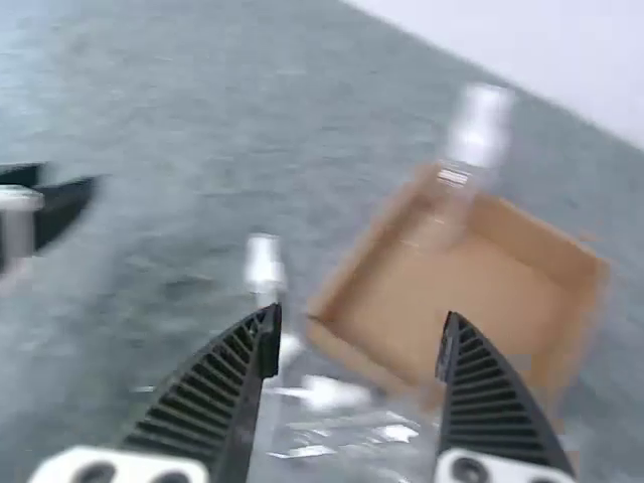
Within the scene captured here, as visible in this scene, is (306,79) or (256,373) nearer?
(256,373)

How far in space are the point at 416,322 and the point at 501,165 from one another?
8.13 inches

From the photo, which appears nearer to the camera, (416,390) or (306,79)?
(416,390)

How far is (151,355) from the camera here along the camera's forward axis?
1.161ft

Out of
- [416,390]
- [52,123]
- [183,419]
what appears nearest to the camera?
[183,419]

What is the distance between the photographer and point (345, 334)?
37.5cm

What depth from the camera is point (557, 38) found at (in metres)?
0.486

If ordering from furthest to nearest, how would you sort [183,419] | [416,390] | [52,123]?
[52,123] > [416,390] > [183,419]

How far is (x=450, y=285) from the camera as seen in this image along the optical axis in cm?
40.9

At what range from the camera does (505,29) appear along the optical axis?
0.511 m

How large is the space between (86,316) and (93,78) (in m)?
0.264

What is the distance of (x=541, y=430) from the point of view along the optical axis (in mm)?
89

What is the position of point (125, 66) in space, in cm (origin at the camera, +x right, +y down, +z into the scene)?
(-22.0, -18.9, 48.9)

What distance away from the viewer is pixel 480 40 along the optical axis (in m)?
0.536

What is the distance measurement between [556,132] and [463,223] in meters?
0.196

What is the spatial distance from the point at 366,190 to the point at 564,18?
27.3 cm

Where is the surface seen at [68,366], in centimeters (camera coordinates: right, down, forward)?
(-19.8, 9.4, 34.5)

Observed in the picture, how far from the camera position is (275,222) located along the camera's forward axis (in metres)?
0.420

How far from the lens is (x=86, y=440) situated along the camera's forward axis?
32.5cm

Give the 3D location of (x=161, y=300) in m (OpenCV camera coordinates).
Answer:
(-0.138, 0.047, 0.373)

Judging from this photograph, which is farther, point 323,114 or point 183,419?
point 323,114

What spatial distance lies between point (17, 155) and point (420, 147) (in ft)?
1.293

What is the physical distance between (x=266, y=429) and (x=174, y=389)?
255 mm
